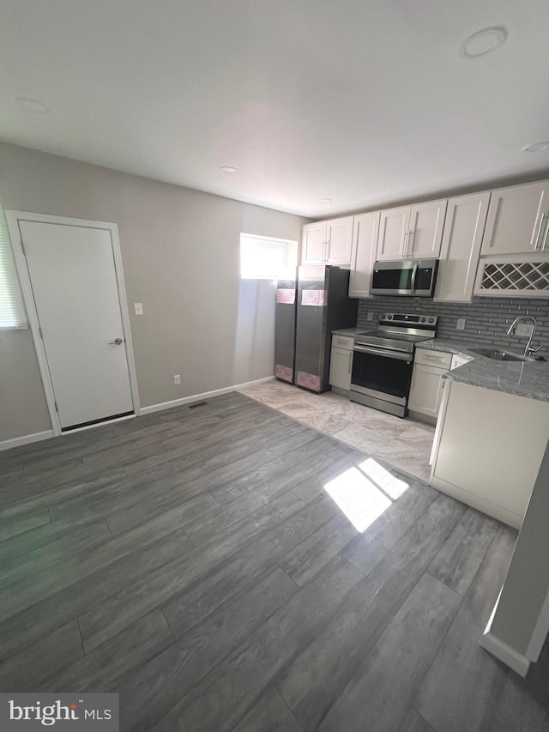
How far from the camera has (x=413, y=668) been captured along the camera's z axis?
3.78ft

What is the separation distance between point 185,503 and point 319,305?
9.46 ft

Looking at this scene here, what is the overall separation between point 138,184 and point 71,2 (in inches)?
78.1

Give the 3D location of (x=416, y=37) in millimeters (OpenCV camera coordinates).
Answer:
(611, -1415, 1195)

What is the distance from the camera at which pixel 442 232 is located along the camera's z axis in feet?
10.1

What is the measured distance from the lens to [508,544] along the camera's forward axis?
174 cm

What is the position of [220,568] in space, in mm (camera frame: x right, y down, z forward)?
(-302, 1140, 1563)

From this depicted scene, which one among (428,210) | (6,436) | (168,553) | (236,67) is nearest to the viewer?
(236,67)

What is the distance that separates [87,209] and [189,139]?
1298 mm

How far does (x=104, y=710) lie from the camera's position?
103 cm

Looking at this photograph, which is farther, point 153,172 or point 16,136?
point 153,172

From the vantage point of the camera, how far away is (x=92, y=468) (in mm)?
2393

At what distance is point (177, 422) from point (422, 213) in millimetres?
3725

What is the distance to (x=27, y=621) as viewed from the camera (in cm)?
131

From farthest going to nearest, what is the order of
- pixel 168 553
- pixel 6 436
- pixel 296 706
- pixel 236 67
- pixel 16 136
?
pixel 6 436, pixel 16 136, pixel 168 553, pixel 236 67, pixel 296 706

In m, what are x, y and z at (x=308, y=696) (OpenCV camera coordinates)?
(0.13, 1.27, 1.07)

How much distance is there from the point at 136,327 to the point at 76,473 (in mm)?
1590

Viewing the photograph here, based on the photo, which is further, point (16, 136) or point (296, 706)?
point (16, 136)

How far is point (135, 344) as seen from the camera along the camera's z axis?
10.5 ft

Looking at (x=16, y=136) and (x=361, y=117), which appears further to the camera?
(x=16, y=136)

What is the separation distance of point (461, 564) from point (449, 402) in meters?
1.01

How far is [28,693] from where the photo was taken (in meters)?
1.06

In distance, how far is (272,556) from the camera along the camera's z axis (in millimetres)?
1630
